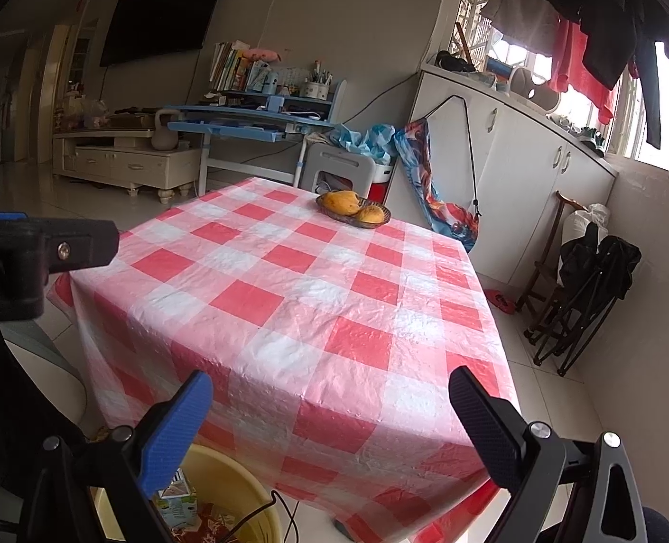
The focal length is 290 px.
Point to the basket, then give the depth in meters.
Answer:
(353, 213), 0.542 meters

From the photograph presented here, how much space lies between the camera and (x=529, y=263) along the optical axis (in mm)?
1323

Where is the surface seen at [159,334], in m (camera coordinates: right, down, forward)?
(-0.145, 0.050, 0.206)

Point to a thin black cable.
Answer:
(255, 513)

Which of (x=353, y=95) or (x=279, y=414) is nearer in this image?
(x=279, y=414)

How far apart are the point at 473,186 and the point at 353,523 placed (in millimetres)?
1375

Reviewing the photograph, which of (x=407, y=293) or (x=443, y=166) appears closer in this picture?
(x=407, y=293)

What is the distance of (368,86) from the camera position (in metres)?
1.341

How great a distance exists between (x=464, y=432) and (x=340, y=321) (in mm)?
154

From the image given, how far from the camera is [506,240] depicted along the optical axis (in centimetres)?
131.3

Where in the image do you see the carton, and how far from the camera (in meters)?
(179, 501), 0.247 meters

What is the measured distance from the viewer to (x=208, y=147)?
147.0 centimetres

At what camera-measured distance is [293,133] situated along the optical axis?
1147mm

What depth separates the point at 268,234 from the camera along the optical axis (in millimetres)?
413

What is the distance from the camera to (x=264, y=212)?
0.482 m

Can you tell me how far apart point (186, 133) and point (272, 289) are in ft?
5.681

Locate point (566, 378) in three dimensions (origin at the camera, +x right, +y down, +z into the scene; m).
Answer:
(1.068, 0.466, 0.954)

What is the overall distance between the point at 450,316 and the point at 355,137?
1.144 m

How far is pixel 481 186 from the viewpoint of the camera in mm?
1233

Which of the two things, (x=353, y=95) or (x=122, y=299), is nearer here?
(x=122, y=299)
